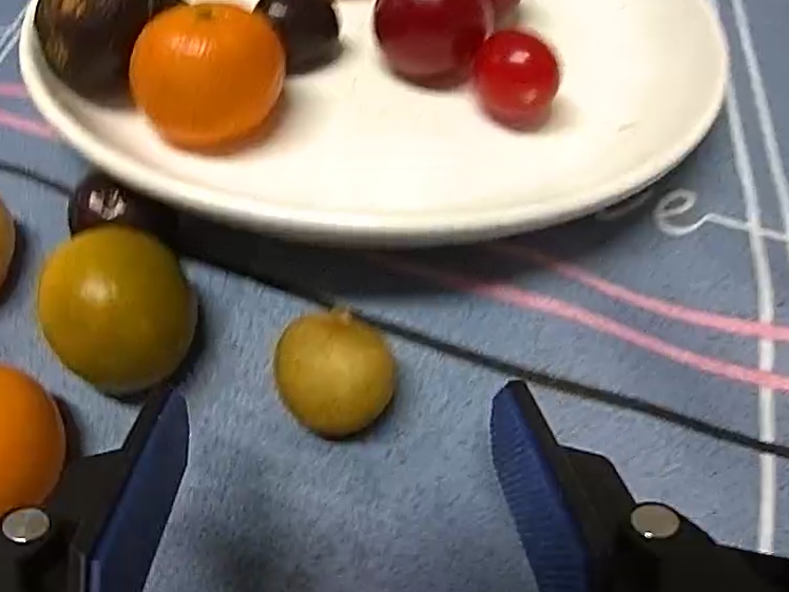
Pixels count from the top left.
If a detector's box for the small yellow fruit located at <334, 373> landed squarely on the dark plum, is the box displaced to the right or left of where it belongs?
left
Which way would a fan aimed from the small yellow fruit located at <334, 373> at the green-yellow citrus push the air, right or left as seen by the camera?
left
